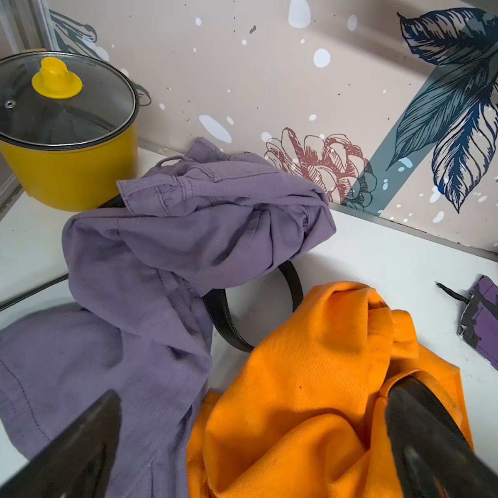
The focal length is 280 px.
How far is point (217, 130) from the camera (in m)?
0.497
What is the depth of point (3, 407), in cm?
26.6
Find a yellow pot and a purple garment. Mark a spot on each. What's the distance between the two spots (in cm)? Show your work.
Yellow pot: pixel (55, 104), depth: about 31.7 cm
Purple garment: pixel (218, 216), depth: about 32.4 cm
Difference in the image plane: about 21.9 cm
Depth difference = 32.4 - 31.7 = 0.7 cm
Distance = sqrt(difference in the image plane^2 + depth difference^2) = sqrt(21.9^2 + 0.7^2) = 21.9 cm
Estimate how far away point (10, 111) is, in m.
0.299
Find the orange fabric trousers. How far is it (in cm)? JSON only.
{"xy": [291, 436], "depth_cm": 23.3}
